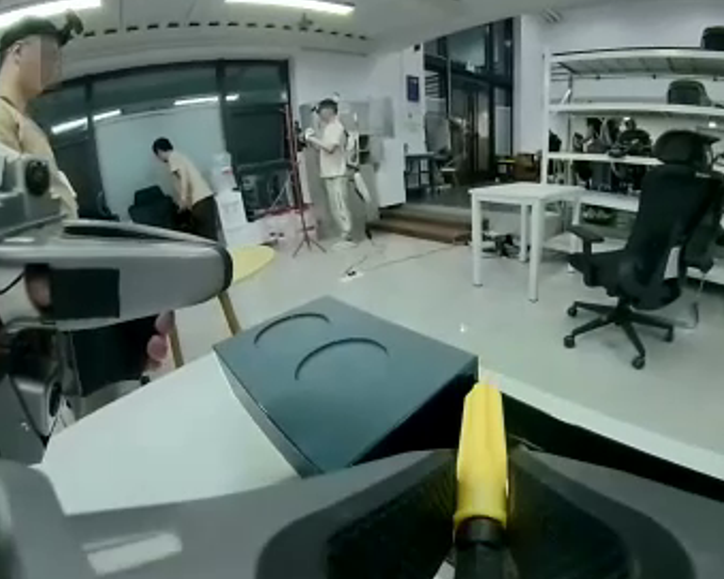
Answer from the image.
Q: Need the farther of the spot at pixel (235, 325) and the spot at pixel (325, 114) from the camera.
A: spot at pixel (325, 114)
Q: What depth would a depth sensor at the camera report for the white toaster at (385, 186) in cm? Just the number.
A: white toaster not visible
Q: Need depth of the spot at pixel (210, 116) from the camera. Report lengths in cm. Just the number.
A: 461
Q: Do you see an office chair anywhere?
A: yes
